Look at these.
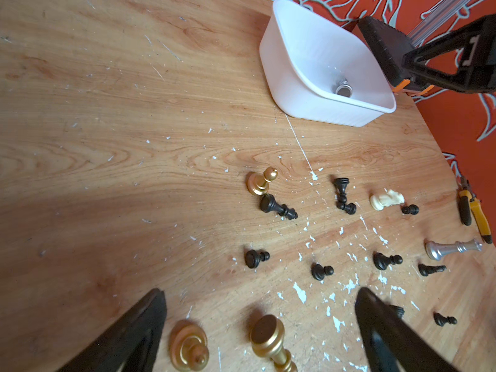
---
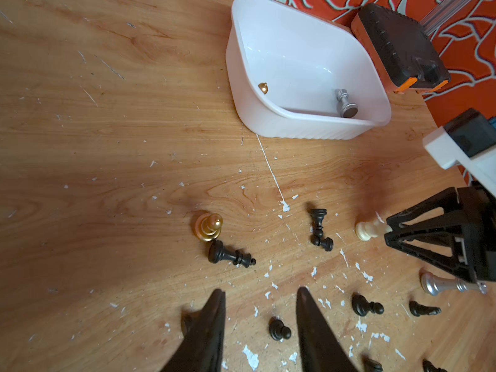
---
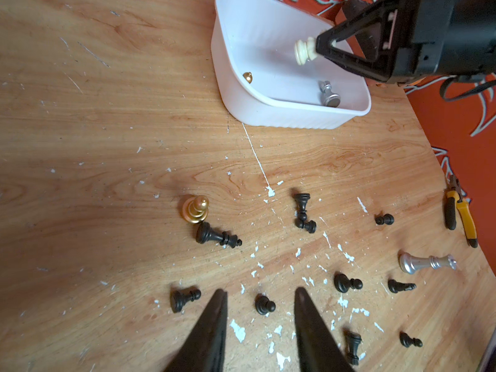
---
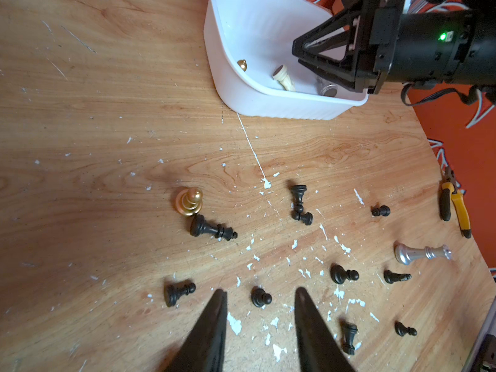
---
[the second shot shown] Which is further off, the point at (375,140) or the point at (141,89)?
The point at (375,140) sits farther back.

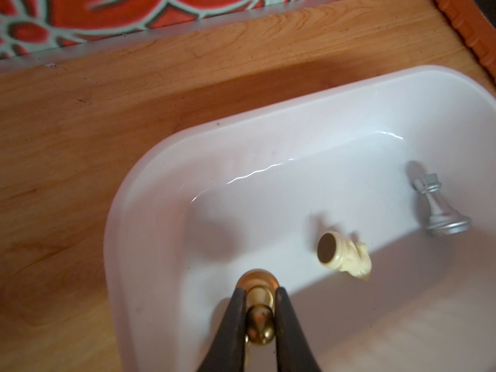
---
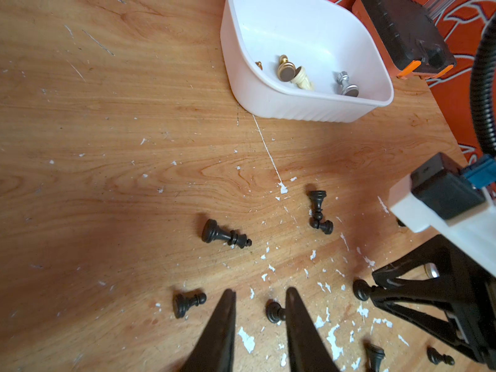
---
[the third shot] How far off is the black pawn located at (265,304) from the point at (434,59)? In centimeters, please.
25.0 cm or so.

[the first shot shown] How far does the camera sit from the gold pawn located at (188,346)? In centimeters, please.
It's 14.6 cm away.

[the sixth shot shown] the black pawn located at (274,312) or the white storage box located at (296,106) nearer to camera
the black pawn

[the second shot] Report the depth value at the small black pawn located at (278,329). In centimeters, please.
Its depth is about 19.5 cm.

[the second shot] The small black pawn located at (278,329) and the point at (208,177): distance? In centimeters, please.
My estimate is 15.3 cm.

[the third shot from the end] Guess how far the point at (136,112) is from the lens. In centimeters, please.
21.2 cm, roughly.

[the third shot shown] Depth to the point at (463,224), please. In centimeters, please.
It's about 46.8 cm away.

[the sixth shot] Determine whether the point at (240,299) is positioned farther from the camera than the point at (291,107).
No

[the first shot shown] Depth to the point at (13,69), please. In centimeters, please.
Approximately 17.2 cm.

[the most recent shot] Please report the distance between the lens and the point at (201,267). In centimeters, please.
Roughly 18.5 cm.

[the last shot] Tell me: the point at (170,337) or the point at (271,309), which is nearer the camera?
The point at (170,337), I think.

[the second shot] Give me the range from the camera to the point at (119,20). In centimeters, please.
The depth is 23.8 cm.

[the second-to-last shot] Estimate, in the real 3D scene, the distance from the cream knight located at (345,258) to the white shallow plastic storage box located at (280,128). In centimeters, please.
roughly 9.3 cm

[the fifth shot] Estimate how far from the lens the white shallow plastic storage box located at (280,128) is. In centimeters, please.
It's 12.8 cm away.

